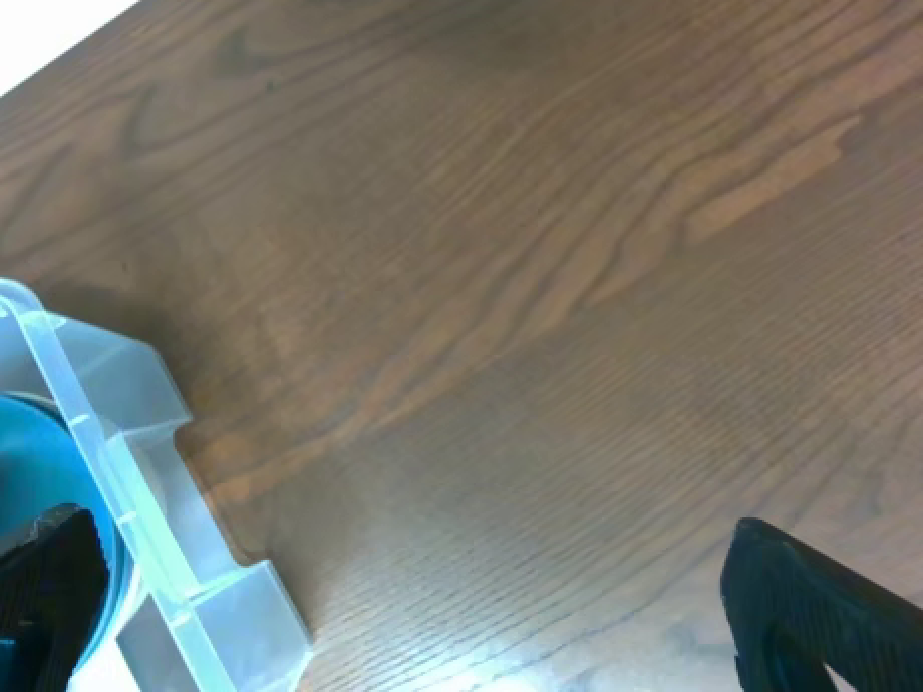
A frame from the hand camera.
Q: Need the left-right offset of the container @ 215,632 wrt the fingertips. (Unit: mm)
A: left 89 millimetres
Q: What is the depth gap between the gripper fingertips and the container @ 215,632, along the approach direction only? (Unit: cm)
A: 14.6 centimetres
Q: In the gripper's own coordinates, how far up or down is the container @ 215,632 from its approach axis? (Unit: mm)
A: down 186 millimetres
